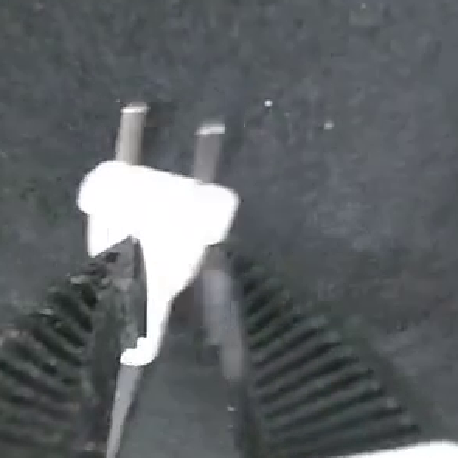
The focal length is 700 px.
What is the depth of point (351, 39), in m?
0.111
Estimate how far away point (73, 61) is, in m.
0.114
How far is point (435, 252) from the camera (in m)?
0.129
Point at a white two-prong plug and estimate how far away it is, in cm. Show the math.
Location: (179, 215)
Edges: (79, 192), (201, 261)
Size in the image = sqrt((201 - 79)^2 + (261 - 192)^2) = 140 px
Actual size ≈ 2.5 cm
Distance from the camera = focal length * actual size / size in the image = 700 * 2.5 / 140 = 12.5 cm
